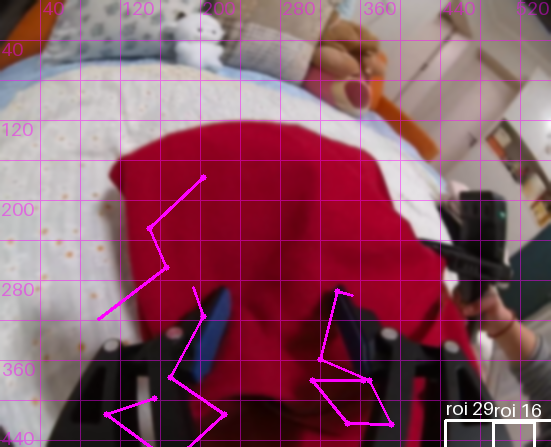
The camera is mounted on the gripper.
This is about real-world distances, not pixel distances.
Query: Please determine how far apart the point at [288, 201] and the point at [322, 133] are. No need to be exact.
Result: 14 inches
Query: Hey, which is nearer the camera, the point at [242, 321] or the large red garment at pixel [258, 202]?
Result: the point at [242, 321]
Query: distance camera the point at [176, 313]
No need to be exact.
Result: 4 inches
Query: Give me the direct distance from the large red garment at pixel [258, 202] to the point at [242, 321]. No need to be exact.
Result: 3 inches
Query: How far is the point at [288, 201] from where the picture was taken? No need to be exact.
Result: 5 inches
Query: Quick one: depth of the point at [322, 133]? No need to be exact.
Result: 17 inches
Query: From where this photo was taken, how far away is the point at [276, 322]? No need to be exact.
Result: 4 inches
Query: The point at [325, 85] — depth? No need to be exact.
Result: 26 inches
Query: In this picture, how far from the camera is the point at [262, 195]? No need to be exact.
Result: 5 inches
